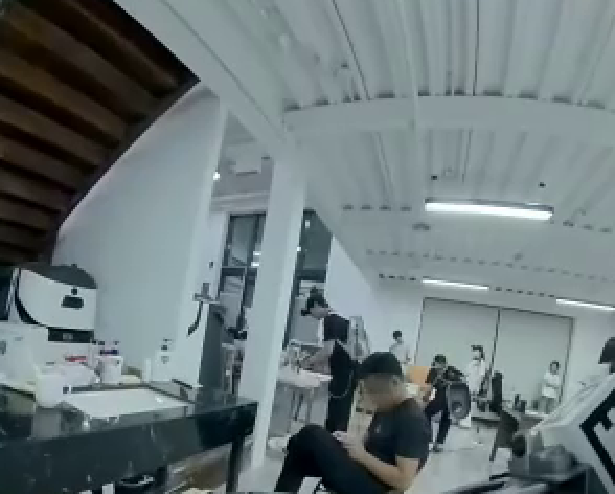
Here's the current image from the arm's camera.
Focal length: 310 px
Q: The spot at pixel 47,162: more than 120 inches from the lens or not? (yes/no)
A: no
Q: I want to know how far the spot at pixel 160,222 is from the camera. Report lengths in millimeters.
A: 2025 millimeters
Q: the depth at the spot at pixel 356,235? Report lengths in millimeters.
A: 4952 millimeters
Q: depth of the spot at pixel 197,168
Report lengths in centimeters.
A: 207.3 centimeters
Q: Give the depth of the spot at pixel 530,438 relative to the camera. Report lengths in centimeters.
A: 19.4 centimeters
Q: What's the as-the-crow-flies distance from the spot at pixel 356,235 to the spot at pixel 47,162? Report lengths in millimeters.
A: 4013 millimeters
